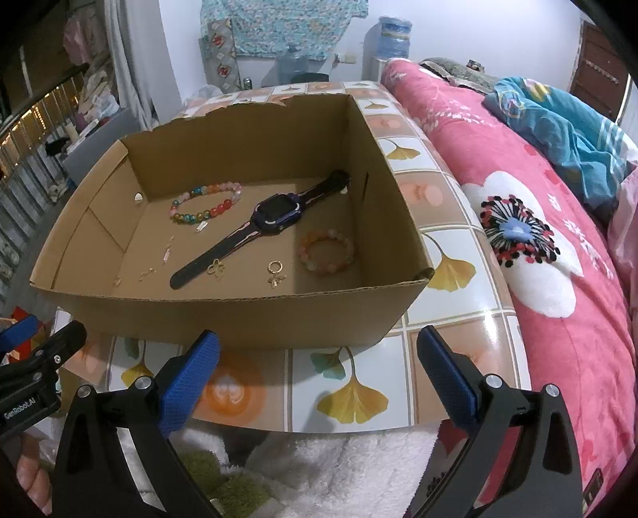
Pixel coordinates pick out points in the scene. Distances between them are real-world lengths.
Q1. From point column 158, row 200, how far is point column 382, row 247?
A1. About 318 millimetres apart.

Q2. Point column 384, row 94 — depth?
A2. It's about 485 millimetres away.

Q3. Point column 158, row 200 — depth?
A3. Roughly 297 millimetres.

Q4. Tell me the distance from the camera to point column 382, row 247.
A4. Estimated at 158 millimetres.

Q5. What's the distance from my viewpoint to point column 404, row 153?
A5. It's roughly 312 millimetres from the lens.

